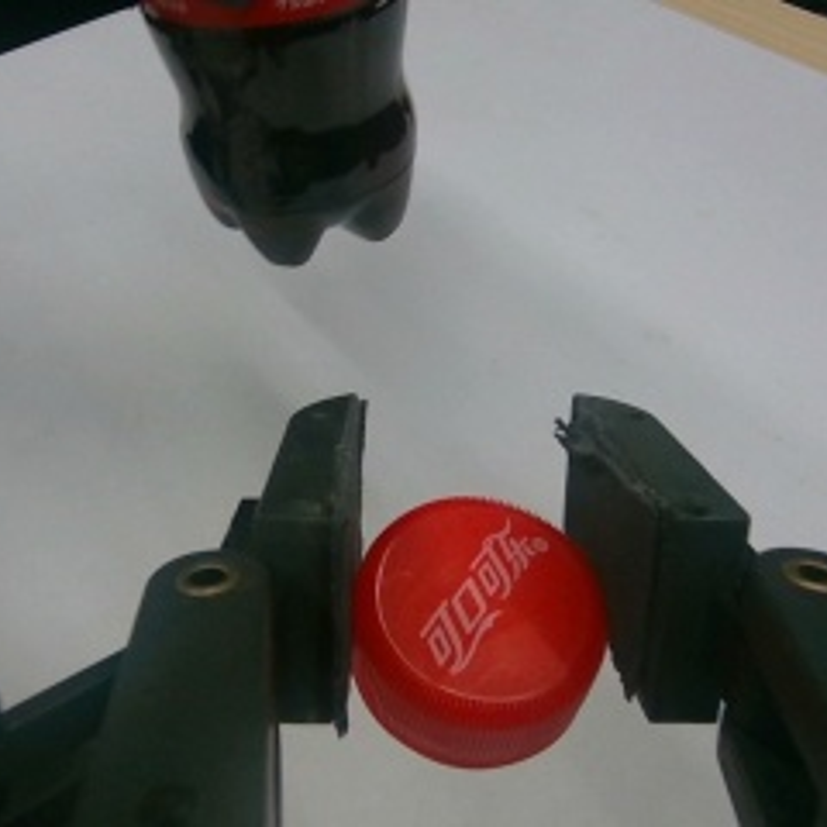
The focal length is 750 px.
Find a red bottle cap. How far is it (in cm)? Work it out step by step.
Position in the image: (480, 628)
Endpoints: (478, 497), (478, 766)
Span in the image = 766 - 497 = 269 px
Real span ≈ 2.9 cm
Distance from the camera = focal length × real span / span in the image = 750 × 2.9 / 269 = 8.1 cm
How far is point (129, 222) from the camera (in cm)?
35.5
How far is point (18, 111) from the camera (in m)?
0.42
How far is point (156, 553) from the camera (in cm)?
24.8
